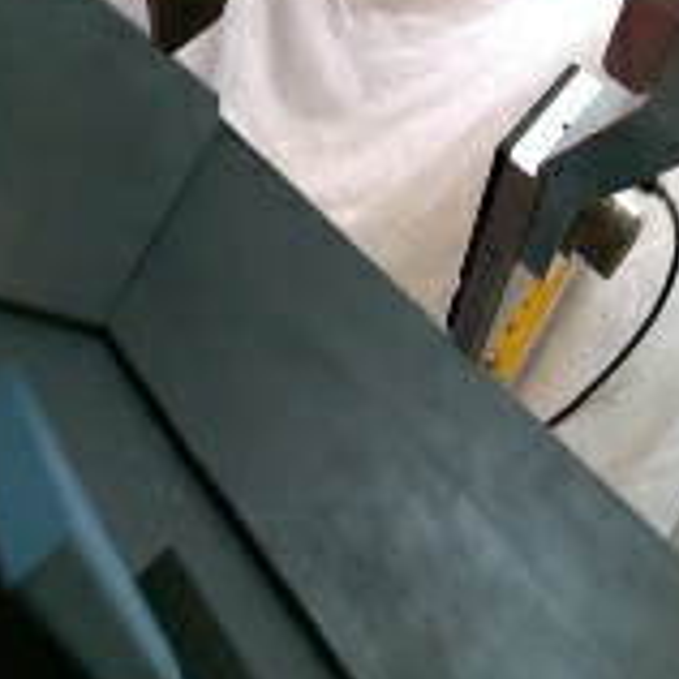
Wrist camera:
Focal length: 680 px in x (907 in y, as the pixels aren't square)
Please tell me whether the point at (36, 595) or the point at (307, 358) is farther from the camera. Answer in a sentence.
My answer is the point at (307, 358).
how far away is the point at (578, 535) from the point at (307, 358)
(in inches) Answer in a sentence.
The distance is about 7.8 in.
Where along the depth axis is the point at (479, 565), counting from the camera, in inches? Answer in a sentence.
The camera is 16.8 in from the point at (479, 565).
Who's closer to the camera, the point at (578, 535) or the point at (169, 148)? Tell me briefly.
The point at (578, 535), by the look of it.
